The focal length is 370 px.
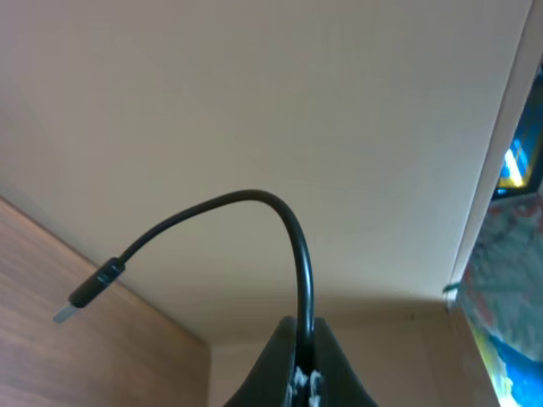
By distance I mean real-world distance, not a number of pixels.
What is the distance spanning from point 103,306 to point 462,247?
754mm

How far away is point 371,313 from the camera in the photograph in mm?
1011

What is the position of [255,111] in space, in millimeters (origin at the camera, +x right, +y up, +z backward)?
(-20, 121, -487)

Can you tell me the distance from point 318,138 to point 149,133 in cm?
23.1

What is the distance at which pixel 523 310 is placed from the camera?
7.309 feet

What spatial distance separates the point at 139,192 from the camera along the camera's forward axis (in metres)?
0.604

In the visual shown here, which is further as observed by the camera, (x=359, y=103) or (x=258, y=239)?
(x=258, y=239)

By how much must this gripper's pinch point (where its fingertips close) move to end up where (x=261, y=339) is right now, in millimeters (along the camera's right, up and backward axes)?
(-35, -381, -1027)

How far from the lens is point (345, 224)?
692mm

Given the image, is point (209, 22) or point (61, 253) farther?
point (61, 253)

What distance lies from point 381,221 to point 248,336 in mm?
621

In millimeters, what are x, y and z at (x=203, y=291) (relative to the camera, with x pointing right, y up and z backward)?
(-157, -204, -874)

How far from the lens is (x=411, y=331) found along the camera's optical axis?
1002 mm

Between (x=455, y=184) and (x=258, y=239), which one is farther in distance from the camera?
(x=258, y=239)

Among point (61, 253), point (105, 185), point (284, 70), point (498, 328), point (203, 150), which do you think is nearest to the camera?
point (284, 70)

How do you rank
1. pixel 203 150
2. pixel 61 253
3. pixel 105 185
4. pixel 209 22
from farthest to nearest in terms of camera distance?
1. pixel 61 253
2. pixel 105 185
3. pixel 203 150
4. pixel 209 22

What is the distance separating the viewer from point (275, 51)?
1.379 ft

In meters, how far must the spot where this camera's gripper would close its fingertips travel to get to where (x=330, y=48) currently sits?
0.395

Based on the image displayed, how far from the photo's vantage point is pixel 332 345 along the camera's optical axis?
0.241 ft

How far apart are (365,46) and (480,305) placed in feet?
8.097

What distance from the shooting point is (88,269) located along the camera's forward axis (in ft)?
2.399

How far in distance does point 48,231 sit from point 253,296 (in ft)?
1.492

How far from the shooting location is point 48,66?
431 millimetres

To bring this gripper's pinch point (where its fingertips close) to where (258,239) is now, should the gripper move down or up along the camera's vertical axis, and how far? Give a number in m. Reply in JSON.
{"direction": "down", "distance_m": 0.035}

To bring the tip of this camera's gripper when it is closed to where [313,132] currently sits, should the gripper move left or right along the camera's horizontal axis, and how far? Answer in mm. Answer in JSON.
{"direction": "right", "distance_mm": 53}

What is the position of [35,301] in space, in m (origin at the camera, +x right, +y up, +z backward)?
(-0.367, -0.154, -0.610)

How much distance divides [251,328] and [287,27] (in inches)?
34.15
